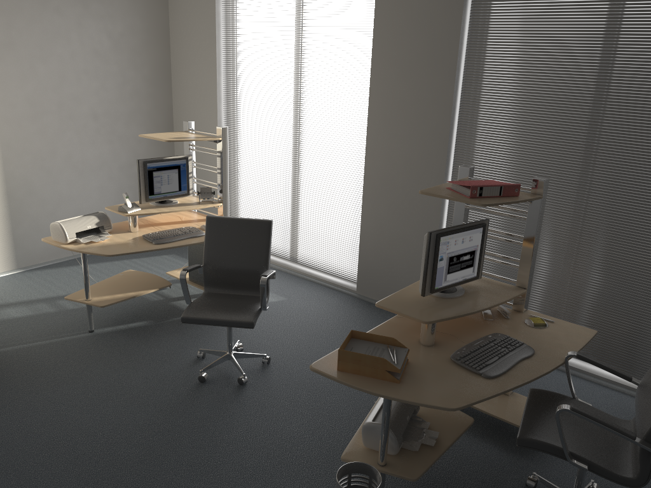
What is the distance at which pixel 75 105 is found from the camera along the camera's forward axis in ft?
18.8

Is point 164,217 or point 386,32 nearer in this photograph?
point 386,32

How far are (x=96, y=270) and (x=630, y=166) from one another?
4.90 metres

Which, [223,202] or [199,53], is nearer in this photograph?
[223,202]

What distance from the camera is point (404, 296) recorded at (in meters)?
3.24

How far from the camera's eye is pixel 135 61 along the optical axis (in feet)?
20.1

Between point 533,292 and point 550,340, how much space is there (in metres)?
1.30

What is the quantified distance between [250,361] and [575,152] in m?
2.78

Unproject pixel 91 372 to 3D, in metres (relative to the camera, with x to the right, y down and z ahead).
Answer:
(-1.64, 0.91, 3.97)

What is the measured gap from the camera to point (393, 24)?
4565 mm

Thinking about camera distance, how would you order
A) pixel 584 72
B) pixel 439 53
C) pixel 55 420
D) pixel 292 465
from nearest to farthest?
pixel 292 465 < pixel 55 420 < pixel 584 72 < pixel 439 53

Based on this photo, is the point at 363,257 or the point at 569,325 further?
the point at 363,257

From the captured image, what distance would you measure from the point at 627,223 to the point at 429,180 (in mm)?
1501

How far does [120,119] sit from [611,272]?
503 cm

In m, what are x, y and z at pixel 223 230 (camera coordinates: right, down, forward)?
(-0.74, -0.09, 4.07)

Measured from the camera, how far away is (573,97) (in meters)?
3.89

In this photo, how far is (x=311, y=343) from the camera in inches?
178

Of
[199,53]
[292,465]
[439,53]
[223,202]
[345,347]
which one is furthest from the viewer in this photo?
[199,53]

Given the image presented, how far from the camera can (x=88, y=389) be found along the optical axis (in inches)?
148

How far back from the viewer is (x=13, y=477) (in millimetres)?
2974

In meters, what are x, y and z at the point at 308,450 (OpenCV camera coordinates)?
(-0.10, 1.20, 3.28)

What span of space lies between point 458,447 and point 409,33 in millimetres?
3106

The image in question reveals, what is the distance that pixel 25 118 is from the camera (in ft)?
17.7
